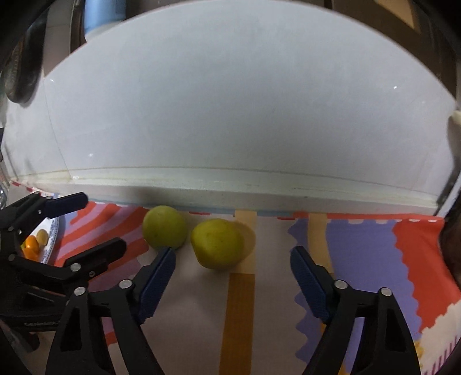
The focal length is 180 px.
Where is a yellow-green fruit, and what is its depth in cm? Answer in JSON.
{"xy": [216, 241], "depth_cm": 14.6}
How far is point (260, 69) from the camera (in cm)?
12.2
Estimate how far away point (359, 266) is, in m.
0.157
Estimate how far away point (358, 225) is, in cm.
18.9
